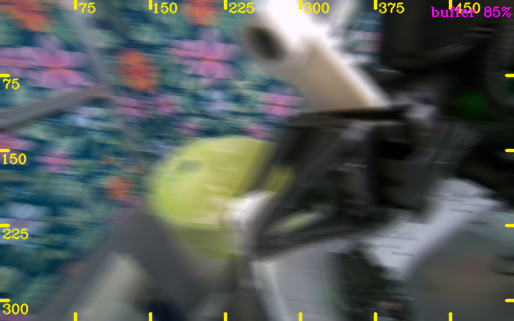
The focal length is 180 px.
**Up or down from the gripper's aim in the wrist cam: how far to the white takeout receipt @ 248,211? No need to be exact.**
Jog 1 cm up.

